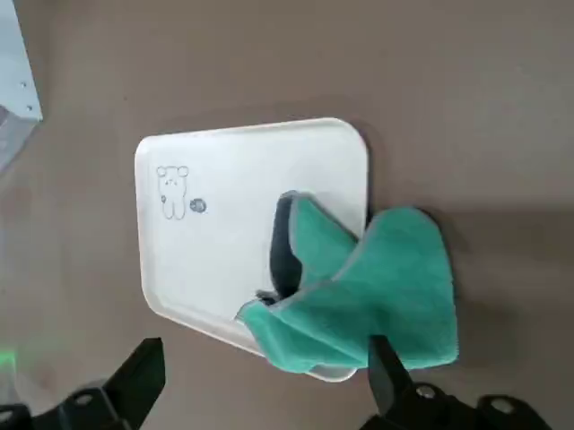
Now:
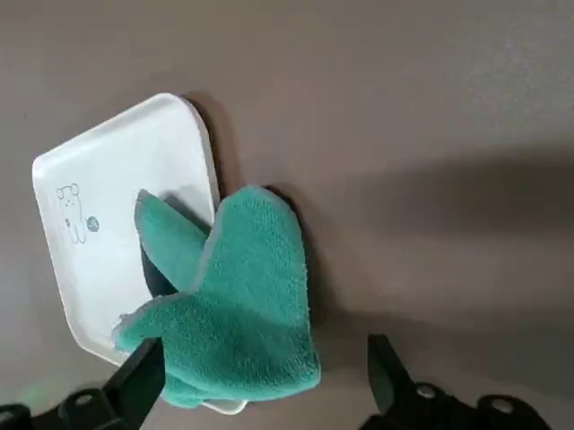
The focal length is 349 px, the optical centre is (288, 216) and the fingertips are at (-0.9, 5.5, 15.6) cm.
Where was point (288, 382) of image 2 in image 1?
[433, 357]
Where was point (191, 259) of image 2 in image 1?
[338, 255]
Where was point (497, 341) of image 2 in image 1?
out of view
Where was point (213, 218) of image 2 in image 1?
[362, 224]
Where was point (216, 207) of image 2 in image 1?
[368, 217]
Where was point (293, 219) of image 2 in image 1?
[440, 237]
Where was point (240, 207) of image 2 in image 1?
[400, 222]
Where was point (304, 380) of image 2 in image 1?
[447, 356]
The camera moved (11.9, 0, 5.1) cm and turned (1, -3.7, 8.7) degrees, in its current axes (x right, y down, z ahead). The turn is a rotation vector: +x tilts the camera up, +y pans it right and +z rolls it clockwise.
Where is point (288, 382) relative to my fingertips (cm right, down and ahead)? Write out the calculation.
In image 1: (433, 357)
Lens distortion: small
Without the rotation = (433, 357) rotated by (-1, 3.7, -8.7) degrees = (482, 342)
Shift in x = 482 − 288 = 194 px
Pixels from centre = 482 − 288 = 194 px
Depth = (focal length × move right − pixels from centre × move ahead) / shift = (349 × 11.9 − 194 × 5.1) / 194 = (4153.1 − 989.4) / 194 = 3163.7 / 194 = 16.3 cm
Right of the camera = (x − centre x) × depth / focal length = (288 − 288) × 16.3 / 349 = 0.0 cm
Down from the camera = (y − centre y) × depth / focal length = (382 − 216) × 16.3 / 349 = 7.8 cm
Offset = (right, down, depth) − fingertips = (0.0, 7.8, 16.3) − (-0.9, 5.5, 15.6) = (0.9, 2.3, 0.7) cm
Is that point where the fingertips would close? no
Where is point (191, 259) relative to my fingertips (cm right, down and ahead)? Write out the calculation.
In image 1: (338, 255)
Lens distortion: small
Without the rotation = (338, 255) rotated by (-1, 3.7, -8.7) degrees = (367, 252)
Shift in x = 367 − 191 = 176 px
Pixels from centre = 367 − 288 = 79 px
Depth = (focal length × move right − pixels from centre × move ahead) / shift = (349 × 11.9 − 79 × 5.1) / 176 = (4153.1 − 402.9) / 176 = 3750.2 / 176 = 21.3 cm
Right of the camera = (x − centre x) × depth / focal length = (191 − 288) × 21.3 / 349 = -5.9 cm
Down from the camera = (y − centre y) × depth / focal length = (259 − 216) × 21.3 / 349 = 2.6 cm
Offset = (right, down, depth) − fingertips = (-5.9, 2.6, 21.3) − (-0.9, 5.5, 15.6) = (-5.0, -2.9, 5.7) cm
Is that point where the fingertips would close? no
